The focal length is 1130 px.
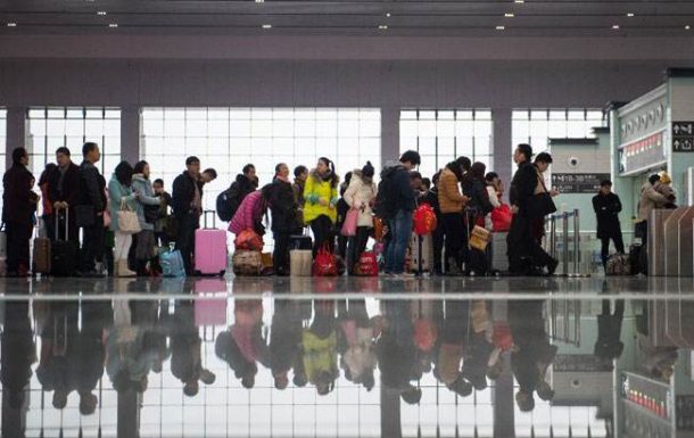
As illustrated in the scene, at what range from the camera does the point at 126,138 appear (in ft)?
120

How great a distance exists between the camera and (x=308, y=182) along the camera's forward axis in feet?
51.0

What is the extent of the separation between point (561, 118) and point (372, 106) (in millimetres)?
6375

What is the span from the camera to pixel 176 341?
4.36 meters

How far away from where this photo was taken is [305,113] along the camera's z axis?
1495 inches

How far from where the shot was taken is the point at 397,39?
3569 cm

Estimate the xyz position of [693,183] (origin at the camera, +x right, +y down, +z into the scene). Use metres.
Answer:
(6.45, -0.66, 21.11)

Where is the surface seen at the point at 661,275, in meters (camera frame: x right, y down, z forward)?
(4.55, 0.82, 16.41)

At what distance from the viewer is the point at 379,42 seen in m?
35.8

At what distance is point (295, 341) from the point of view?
4.36 m

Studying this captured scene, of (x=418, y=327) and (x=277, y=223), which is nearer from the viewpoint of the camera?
(x=418, y=327)

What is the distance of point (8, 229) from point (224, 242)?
3.20 meters

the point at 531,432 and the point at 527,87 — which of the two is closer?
the point at 531,432

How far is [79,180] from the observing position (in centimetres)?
1451

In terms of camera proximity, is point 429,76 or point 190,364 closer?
point 190,364

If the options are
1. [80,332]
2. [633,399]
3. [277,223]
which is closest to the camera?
[633,399]

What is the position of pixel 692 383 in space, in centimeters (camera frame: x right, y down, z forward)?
(91, 44, 299)

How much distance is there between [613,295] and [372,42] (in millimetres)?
27817

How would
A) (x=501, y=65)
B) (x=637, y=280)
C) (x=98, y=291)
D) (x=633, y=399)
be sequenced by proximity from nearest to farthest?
(x=633, y=399) < (x=98, y=291) < (x=637, y=280) < (x=501, y=65)

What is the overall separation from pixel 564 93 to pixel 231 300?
99.0ft

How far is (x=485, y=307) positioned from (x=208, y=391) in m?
3.92

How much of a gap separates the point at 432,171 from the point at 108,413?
36094mm

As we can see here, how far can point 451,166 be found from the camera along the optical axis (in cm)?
1527
